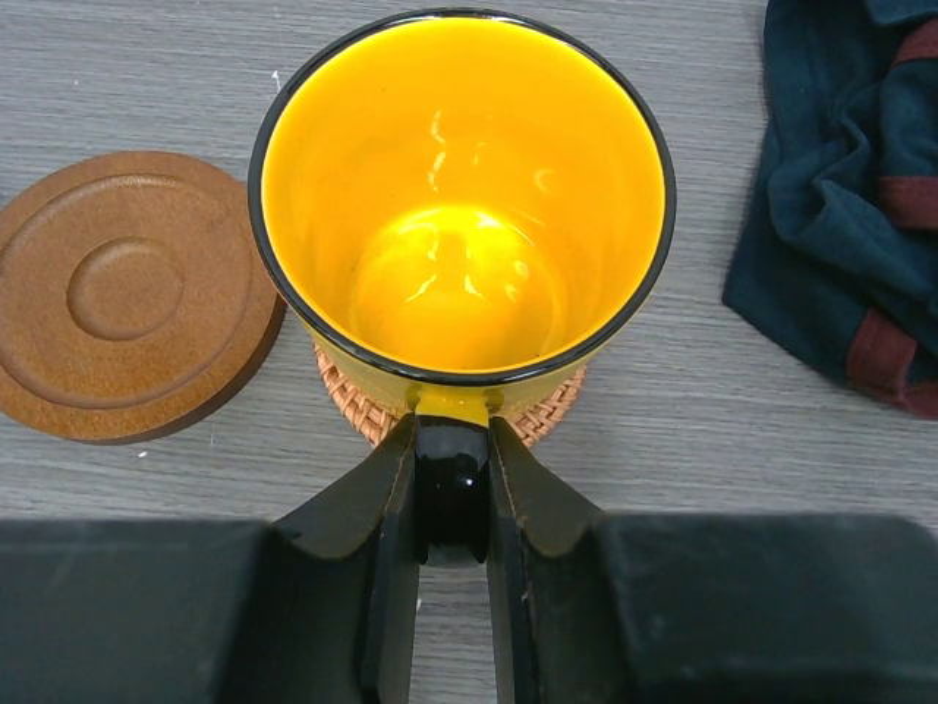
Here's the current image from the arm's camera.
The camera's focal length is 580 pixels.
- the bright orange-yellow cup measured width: 3.2 inches
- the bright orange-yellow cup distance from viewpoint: 6.3 inches
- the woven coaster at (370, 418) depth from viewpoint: 7.5 inches
